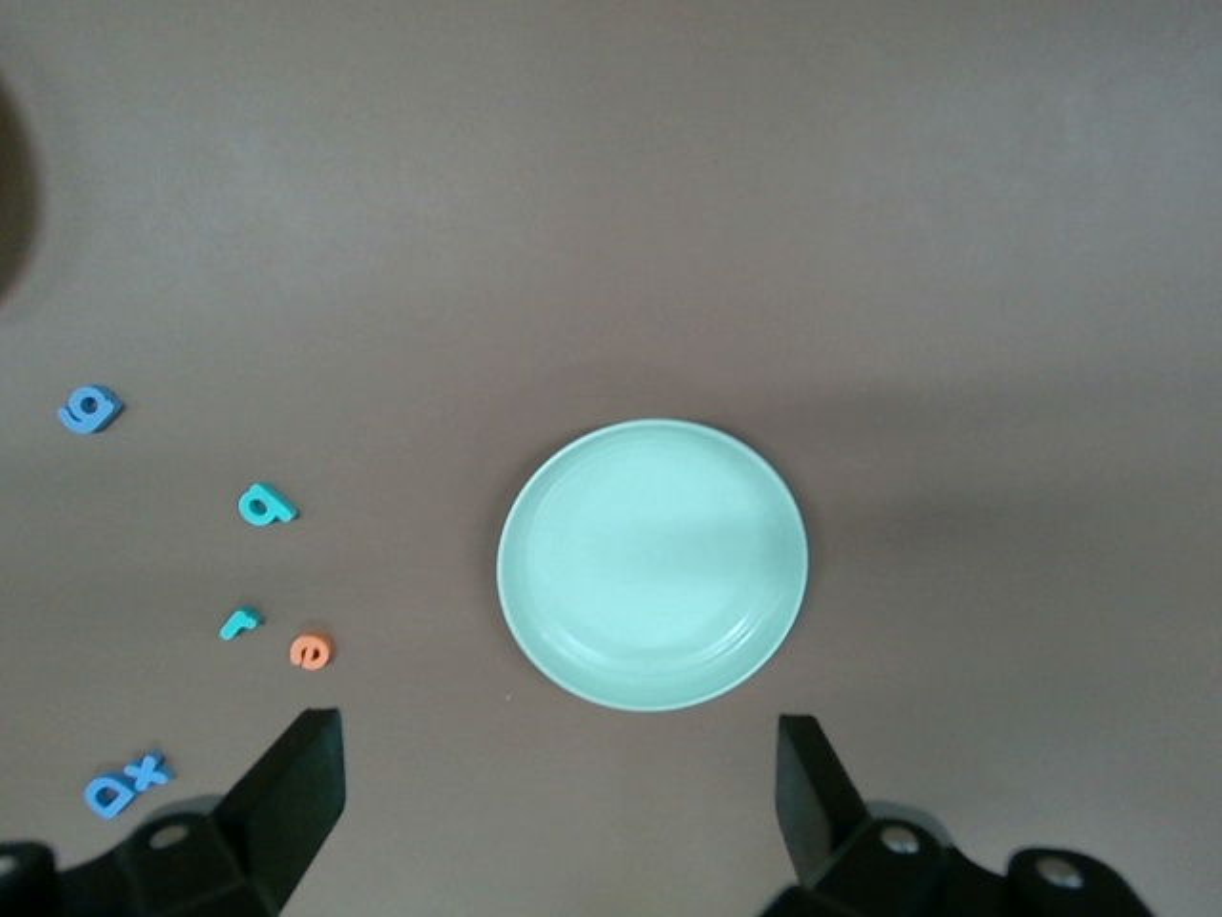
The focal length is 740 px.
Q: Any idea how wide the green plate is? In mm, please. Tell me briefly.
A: Best guess: 197 mm.
